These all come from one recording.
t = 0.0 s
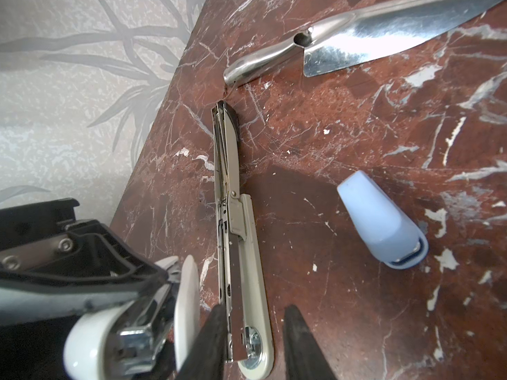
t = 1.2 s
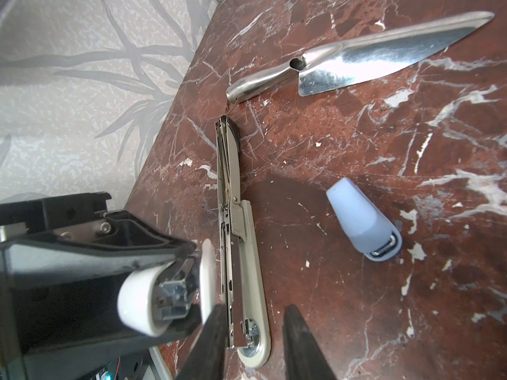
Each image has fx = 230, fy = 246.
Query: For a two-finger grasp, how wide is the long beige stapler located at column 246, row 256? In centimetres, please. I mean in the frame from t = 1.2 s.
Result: 3.9 centimetres
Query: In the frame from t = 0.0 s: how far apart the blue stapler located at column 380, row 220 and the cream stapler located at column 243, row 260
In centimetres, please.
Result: 13.4 centimetres
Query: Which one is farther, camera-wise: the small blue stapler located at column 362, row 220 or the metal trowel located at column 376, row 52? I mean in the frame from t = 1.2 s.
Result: the metal trowel
